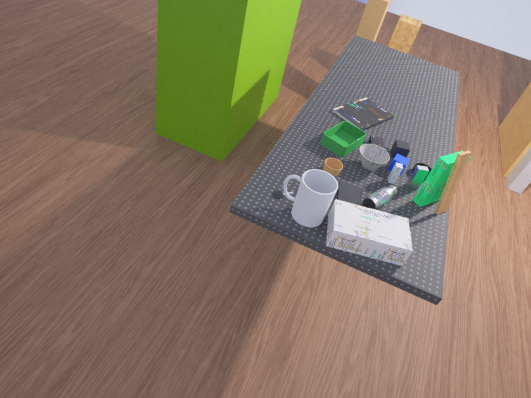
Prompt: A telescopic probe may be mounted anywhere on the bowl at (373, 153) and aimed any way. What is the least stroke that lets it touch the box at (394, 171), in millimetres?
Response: 23

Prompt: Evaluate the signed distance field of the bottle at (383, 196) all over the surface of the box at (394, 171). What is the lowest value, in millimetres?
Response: 51

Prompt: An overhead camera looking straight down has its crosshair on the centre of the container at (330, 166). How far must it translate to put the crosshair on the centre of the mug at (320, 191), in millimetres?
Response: 224

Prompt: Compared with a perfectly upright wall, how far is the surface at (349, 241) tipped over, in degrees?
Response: 0

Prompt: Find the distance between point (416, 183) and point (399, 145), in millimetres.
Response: 164

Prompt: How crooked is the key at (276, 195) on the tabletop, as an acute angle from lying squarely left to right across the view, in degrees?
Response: 22

